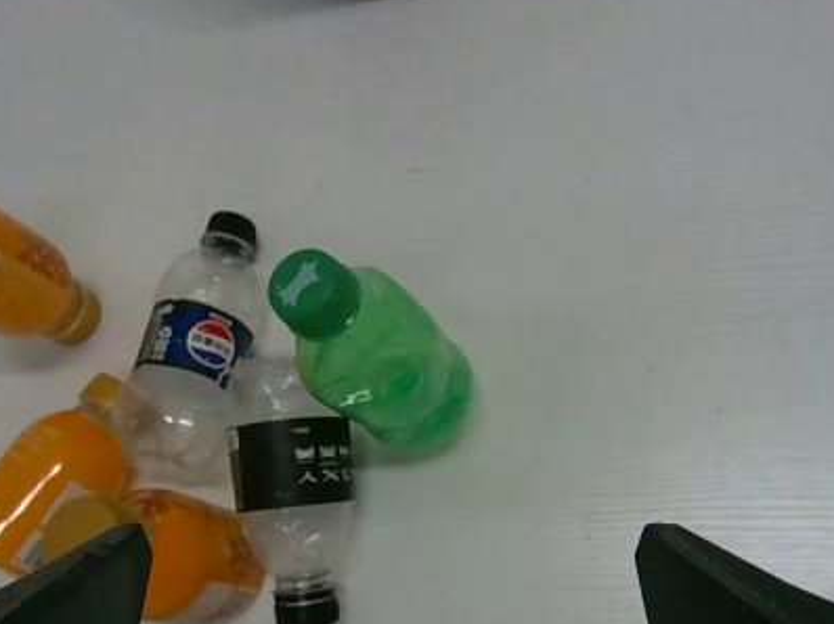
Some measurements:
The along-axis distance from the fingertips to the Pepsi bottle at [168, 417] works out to 8 inches.
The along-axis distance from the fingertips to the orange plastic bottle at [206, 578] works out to 5 inches.
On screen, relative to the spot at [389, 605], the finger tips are higher.
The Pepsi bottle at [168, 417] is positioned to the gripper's left.
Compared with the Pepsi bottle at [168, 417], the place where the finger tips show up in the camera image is lower.
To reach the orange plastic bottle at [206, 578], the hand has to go left.
